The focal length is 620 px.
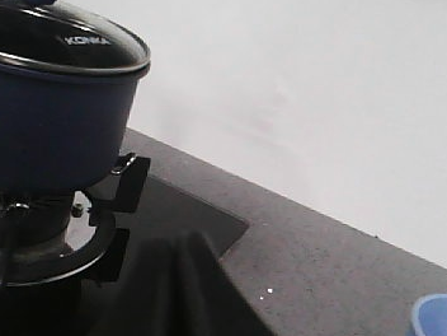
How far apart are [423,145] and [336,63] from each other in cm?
11.0

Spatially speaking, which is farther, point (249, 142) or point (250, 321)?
point (249, 142)

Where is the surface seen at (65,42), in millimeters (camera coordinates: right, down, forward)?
(-97, -76, 371)

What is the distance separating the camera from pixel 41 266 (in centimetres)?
40.8

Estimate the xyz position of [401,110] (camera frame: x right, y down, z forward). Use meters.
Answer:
(0.166, -0.055, 0.593)

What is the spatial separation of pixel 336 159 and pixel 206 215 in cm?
15.4

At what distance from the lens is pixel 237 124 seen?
65.6 centimetres

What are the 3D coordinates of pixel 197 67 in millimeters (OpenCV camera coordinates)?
(-27, -106, 653)

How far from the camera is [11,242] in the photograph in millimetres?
388

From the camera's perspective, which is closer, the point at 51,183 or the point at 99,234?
the point at 51,183

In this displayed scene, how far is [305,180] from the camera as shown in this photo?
25.53 inches

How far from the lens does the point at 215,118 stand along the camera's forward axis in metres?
0.664

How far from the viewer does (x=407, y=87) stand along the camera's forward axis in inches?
23.02

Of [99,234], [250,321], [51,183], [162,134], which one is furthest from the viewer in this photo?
[162,134]

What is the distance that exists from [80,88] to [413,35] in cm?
34.0

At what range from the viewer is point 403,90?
0.587m

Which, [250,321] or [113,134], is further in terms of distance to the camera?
[113,134]

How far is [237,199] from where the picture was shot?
0.616m

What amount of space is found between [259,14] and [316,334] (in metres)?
0.309

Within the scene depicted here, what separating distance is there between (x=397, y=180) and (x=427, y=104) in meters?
0.078

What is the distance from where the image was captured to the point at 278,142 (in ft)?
2.119

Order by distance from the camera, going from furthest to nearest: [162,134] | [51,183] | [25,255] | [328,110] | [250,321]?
1. [162,134]
2. [328,110]
3. [25,255]
4. [51,183]
5. [250,321]

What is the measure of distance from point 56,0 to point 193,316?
1.297 feet
